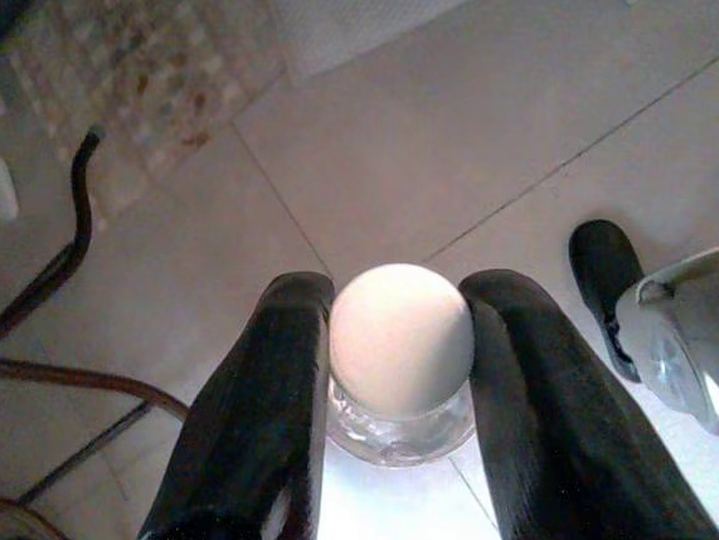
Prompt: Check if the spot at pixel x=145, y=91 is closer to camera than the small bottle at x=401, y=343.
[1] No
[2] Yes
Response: 1

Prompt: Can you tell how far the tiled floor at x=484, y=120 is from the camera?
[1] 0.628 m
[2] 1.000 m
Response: 1

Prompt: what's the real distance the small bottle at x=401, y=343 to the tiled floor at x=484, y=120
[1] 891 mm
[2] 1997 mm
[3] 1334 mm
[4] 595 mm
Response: 4

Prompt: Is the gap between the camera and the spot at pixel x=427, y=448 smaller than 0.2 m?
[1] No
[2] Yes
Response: 2

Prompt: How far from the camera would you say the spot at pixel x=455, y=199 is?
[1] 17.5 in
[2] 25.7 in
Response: 2

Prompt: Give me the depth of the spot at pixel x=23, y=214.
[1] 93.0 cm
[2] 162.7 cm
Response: 1

